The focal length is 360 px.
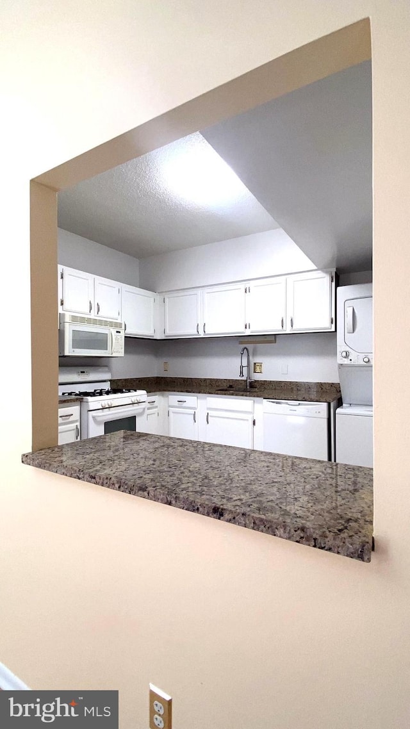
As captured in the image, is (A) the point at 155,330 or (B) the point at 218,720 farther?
(A) the point at 155,330

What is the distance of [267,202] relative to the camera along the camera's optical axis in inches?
77.5

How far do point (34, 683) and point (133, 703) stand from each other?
485 millimetres

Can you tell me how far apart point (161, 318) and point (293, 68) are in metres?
4.10

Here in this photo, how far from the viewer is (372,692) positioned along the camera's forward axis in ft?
2.13

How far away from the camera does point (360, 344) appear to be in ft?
10.5

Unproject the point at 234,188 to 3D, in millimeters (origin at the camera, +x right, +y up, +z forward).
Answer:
(237, 1397, 2883)

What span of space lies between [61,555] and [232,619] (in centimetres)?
62

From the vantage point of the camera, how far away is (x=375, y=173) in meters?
0.61

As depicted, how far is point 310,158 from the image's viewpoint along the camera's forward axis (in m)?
1.53

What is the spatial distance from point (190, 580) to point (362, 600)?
0.40 m

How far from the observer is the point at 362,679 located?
66 cm

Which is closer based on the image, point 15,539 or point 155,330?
point 15,539

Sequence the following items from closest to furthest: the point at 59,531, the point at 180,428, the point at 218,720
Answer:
the point at 218,720 → the point at 59,531 → the point at 180,428

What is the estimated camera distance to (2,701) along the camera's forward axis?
125cm

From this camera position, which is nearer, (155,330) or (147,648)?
(147,648)

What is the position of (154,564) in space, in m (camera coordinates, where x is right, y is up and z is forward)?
(-0.13, -0.51, 0.93)

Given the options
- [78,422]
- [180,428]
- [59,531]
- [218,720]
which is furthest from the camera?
[180,428]

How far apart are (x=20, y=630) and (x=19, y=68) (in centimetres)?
193

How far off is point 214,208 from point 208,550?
3.07m

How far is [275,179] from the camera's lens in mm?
1713

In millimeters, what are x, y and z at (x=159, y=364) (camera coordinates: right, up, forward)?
(-659, -5, 5297)

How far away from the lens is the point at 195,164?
8.25ft
